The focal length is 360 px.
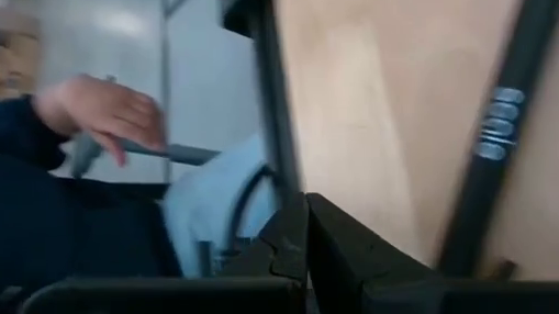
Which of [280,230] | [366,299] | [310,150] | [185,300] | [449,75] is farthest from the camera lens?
[310,150]

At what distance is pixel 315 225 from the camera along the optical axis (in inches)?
3.33

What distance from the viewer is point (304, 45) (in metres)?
0.170

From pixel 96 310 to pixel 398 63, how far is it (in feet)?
0.432

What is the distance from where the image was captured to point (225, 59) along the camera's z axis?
1.212 m

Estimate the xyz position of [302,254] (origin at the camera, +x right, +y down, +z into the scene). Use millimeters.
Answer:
(4, 18, 68)

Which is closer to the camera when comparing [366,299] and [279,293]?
[279,293]

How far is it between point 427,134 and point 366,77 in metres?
0.035

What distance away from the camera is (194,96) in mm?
1329

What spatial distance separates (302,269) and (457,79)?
0.312ft

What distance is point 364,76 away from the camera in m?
0.147

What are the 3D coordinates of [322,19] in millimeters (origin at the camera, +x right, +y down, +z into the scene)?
(20, -64, 162)

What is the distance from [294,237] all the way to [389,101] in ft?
0.282

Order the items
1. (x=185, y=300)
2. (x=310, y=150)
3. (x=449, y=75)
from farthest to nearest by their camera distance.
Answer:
(x=310, y=150) → (x=449, y=75) → (x=185, y=300)

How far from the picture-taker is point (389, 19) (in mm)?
140

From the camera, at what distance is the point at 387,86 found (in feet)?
0.459

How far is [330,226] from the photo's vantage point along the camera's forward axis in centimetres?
7.9

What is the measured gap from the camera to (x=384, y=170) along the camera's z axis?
0.139 meters

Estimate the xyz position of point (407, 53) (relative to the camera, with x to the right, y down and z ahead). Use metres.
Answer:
(0.049, -0.040, 0.134)

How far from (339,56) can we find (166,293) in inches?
5.49

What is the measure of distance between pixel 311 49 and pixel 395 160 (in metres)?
0.067

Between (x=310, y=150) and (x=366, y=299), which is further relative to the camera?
(x=310, y=150)
